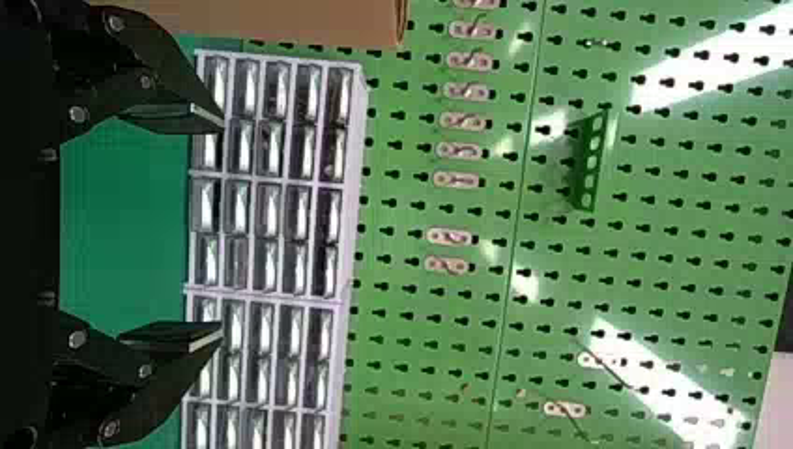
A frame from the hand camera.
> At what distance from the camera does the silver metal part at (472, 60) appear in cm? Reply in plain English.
The scene depth at the silver metal part at (472, 60) is 75.6cm.
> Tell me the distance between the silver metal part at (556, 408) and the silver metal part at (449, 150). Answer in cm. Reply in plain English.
Measured point to point, the silver metal part at (556, 408) and the silver metal part at (449, 150) are 56.5cm apart.
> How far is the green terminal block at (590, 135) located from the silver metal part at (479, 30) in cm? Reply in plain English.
Between the green terminal block at (590, 135) and the silver metal part at (479, 30), the distance is 28.1cm.
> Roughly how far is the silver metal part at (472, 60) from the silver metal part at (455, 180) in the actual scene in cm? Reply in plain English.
The segment joining the silver metal part at (472, 60) and the silver metal part at (455, 180) has a length of 22.6cm.
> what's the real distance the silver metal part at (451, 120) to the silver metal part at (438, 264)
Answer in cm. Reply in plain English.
The distance separating the silver metal part at (451, 120) and the silver metal part at (438, 264) is roughly 27.7cm.
